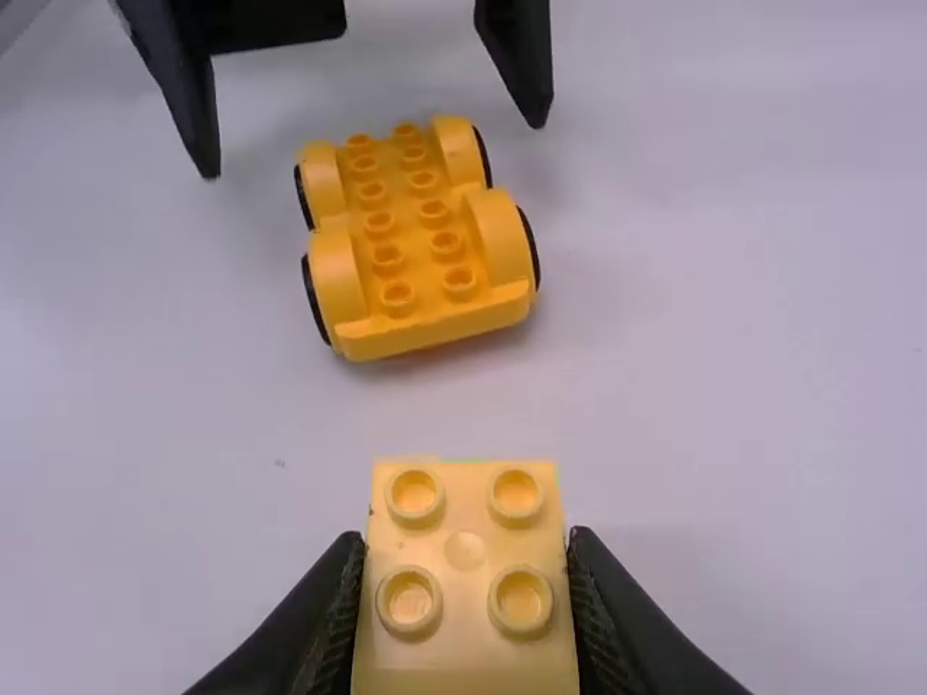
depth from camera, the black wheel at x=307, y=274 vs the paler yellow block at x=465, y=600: farther
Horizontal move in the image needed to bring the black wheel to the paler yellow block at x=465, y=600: right.
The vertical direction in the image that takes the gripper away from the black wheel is down.
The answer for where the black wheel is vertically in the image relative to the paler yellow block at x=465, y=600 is up.
